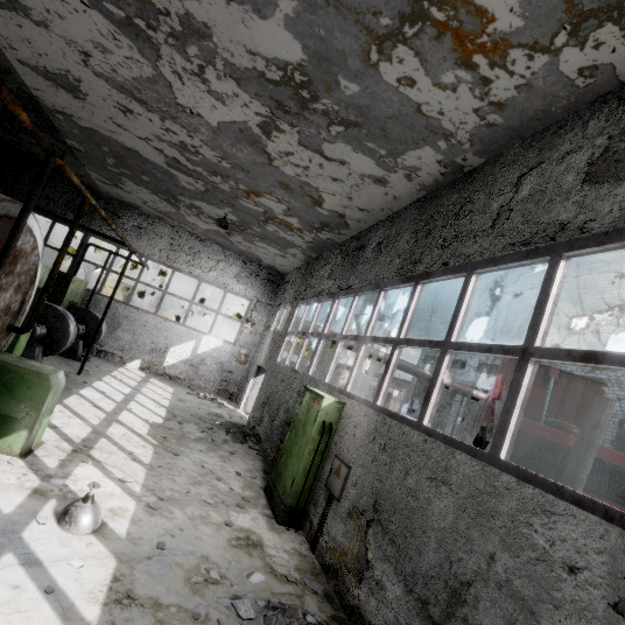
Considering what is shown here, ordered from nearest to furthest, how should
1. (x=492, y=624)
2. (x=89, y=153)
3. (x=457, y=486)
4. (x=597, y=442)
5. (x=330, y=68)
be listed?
(x=492, y=624) < (x=457, y=486) < (x=330, y=68) < (x=597, y=442) < (x=89, y=153)

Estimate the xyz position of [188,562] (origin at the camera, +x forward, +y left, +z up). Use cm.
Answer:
(463, 161, -322)

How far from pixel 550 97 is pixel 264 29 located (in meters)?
3.74

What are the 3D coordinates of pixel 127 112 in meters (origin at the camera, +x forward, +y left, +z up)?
(8.66, 4.29, 4.61)

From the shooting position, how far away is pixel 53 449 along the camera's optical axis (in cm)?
623

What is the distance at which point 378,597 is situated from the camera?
173 inches

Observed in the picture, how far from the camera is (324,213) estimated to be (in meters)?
10.2

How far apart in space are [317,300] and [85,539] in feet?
28.6

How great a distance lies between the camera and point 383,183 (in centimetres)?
777

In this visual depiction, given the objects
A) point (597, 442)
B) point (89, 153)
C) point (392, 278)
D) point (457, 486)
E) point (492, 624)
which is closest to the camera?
point (492, 624)

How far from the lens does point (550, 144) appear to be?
16.0 feet

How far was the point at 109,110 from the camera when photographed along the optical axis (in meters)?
8.87

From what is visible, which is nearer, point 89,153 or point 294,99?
point 294,99

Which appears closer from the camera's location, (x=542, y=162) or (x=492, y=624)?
(x=492, y=624)

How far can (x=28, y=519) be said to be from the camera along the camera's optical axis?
427 cm

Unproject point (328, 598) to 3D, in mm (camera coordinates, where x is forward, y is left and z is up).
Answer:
(5009, -208, -3955)

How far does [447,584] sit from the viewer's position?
3.65 metres

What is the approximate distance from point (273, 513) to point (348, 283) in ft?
18.4

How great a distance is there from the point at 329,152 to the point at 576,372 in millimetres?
29565

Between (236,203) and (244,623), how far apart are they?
1059 centimetres

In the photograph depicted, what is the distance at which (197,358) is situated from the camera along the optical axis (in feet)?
58.4

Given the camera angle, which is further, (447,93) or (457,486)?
(447,93)

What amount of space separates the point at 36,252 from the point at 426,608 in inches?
322
